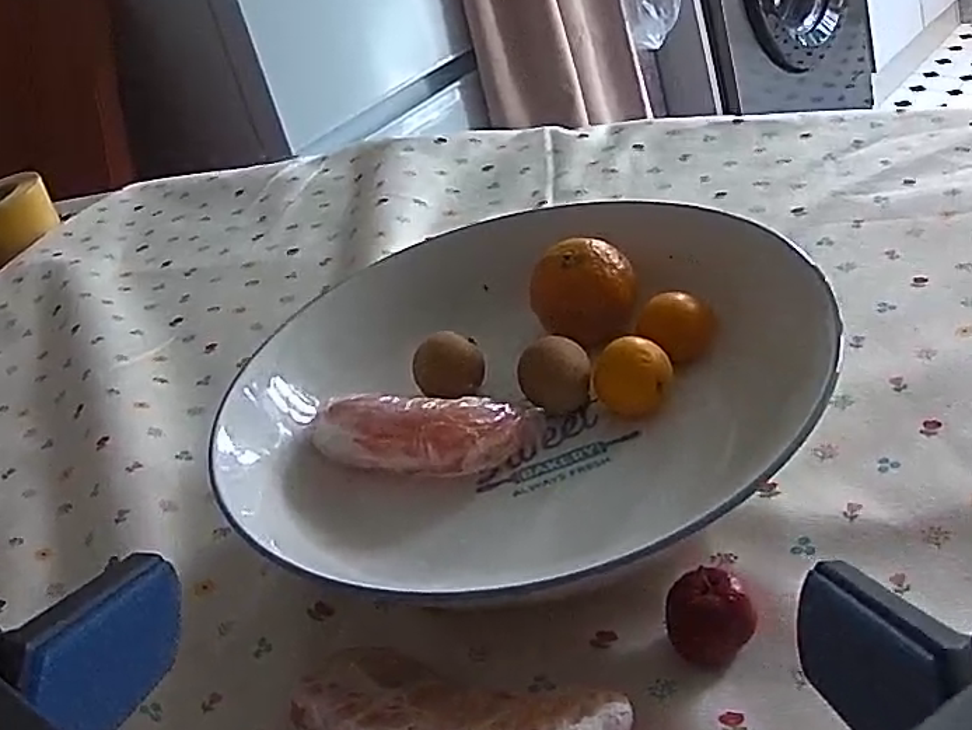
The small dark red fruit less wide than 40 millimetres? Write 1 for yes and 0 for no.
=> 1
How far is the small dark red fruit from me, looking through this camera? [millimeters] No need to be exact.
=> 249 millimetres.
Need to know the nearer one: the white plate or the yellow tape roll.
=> The white plate.
